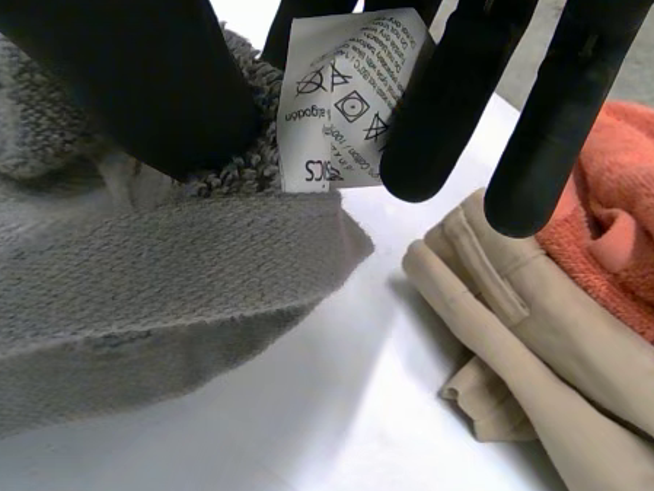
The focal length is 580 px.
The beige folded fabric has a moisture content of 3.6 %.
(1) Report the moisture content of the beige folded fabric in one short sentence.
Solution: The beige folded fabric has a moisture content of 3.6 %.
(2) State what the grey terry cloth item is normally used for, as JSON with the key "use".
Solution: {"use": "drying or wiping"}
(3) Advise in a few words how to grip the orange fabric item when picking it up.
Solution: Pinch a fold gently, then lift.
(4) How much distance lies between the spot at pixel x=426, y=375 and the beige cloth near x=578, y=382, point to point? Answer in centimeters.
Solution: About 6.0 cm
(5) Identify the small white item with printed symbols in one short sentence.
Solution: It is a care label attached to the grey fabric.
